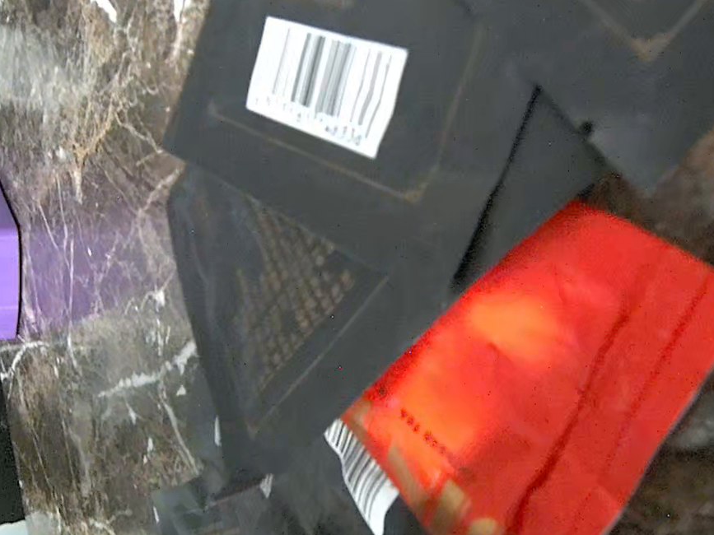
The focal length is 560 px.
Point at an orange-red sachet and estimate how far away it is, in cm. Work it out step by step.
Pixel: (554, 394)
Opposite edges: (428, 330), (640, 481)
Apparent size = √((640 - 428)² + (481 - 330)²) = 260 px
True size ≈ 3.7 cm
Depth = focal length × true size / apparent size = 560 × 3.7 / 260 = 8.0 cm
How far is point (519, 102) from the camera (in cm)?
7.5
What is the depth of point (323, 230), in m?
0.097
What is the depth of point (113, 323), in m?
0.254
